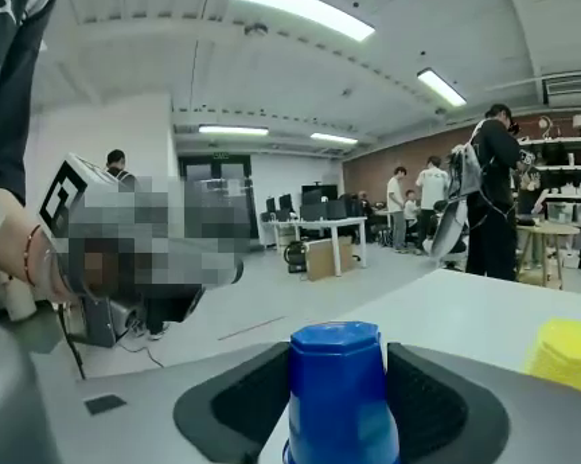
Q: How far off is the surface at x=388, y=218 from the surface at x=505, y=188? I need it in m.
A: About 3.96 m
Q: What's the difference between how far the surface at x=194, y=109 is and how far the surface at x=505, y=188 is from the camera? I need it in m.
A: About 2.44 m
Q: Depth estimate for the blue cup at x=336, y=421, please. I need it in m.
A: About 0.06 m
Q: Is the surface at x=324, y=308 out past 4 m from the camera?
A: No
